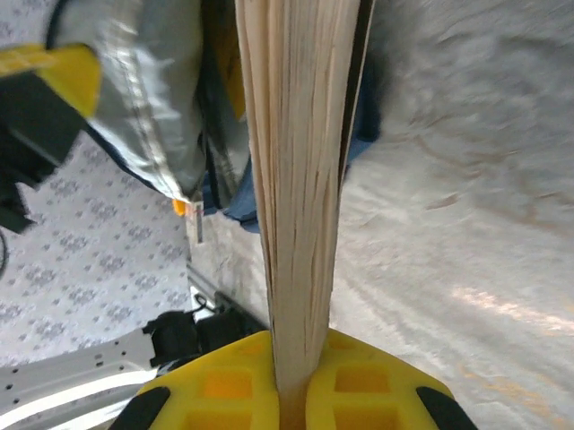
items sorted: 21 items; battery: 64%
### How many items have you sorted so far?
I have sorted 21 items so far.

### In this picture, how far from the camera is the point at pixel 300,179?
5.9 centimetres

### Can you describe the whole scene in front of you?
Your yellow gripper fingers are closed around what looks like a book, with its page edges facing the camera. Behind it is a grey, marble-patterned surface with a grey and blue bag-like item on it. On the left there is a pale backdrop with a floral pattern, along with some black, yellow and metallic equipment.

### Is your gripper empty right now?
No, it's holding something.

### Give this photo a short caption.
Yellow gripper fingers hold a thick stack of pages above a marbled surface.

